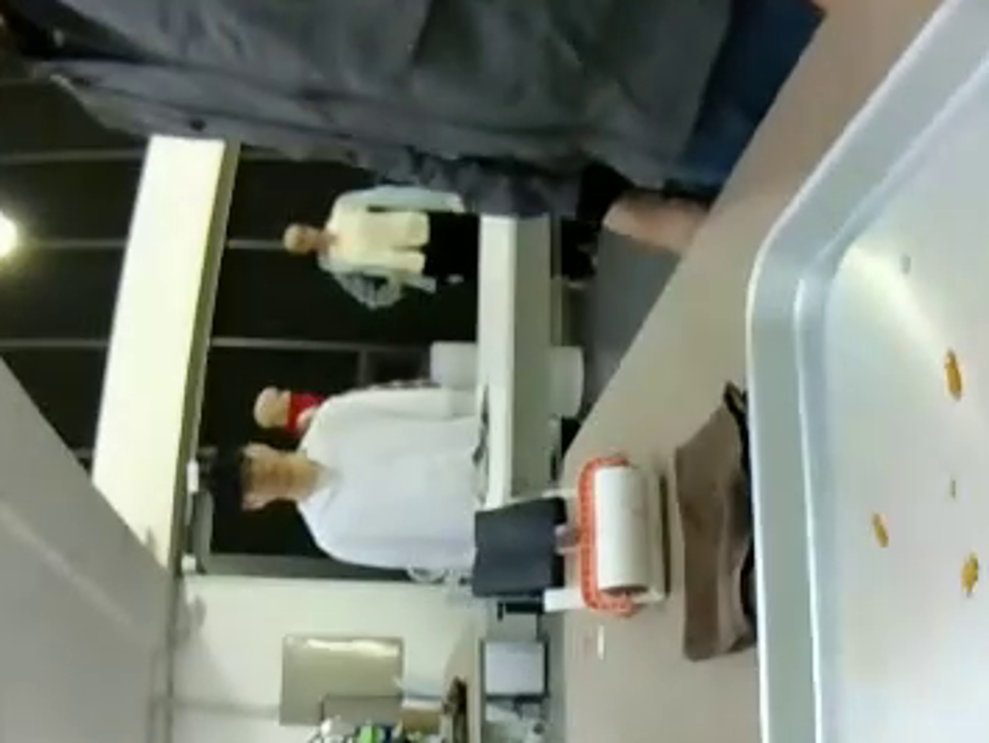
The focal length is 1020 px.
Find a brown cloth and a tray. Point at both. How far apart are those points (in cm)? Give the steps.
Brown cloth: pixel (716, 459), depth: about 69.5 cm
Tray: pixel (934, 258), depth: about 43.2 cm
Gap in the image plane: about 10.6 cm
Depth gap = 69.5 - 43.2 = 26.3 cm
Total distance = sqrt(gap in the image plane^2 + depth gap^2) = sqrt(10.6^2 + 26.3^2) = 28.4 cm
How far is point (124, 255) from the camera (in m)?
5.64
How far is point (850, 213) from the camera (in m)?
0.51
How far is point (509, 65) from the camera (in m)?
0.69
